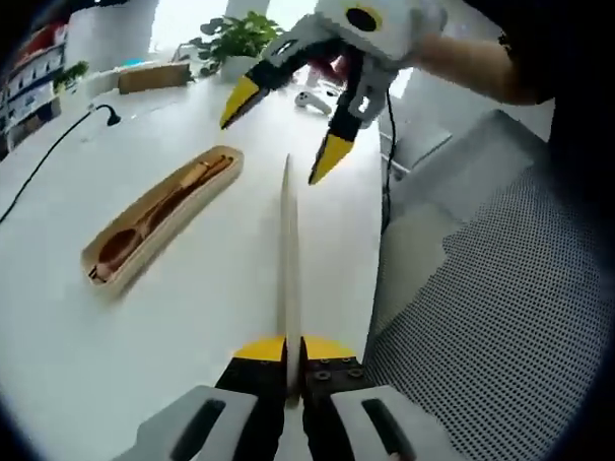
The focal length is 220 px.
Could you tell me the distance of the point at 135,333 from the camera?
10.7cm

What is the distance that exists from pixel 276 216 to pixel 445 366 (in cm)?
21.9

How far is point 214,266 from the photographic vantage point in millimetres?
172

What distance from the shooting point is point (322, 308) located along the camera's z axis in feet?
0.586

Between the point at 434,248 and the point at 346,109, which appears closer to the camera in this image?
the point at 346,109

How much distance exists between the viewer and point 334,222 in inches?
10.26

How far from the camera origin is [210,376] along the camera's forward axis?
112mm

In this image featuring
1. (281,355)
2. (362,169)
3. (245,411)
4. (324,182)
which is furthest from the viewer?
(362,169)

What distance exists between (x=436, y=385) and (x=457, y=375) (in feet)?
0.054

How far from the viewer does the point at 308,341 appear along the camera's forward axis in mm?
95

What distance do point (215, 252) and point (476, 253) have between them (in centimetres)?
24.8

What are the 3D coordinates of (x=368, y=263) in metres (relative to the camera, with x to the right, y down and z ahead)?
(0.069, 0.037, 0.233)

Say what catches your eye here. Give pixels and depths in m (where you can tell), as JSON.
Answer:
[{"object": "cutlery case", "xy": [160, 219], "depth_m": 0.172}, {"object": "white bench", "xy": [105, 326]}, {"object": "brown wooden spoon", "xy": [135, 235], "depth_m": 0.148}, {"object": "potted plant", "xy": [236, 37]}]

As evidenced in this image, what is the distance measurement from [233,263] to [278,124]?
37.8cm

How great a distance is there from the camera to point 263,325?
15.2 centimetres

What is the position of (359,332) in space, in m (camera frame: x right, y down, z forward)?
(0.047, 0.090, 0.172)

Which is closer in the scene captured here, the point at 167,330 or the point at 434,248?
the point at 167,330

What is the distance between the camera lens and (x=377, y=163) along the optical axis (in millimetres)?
450
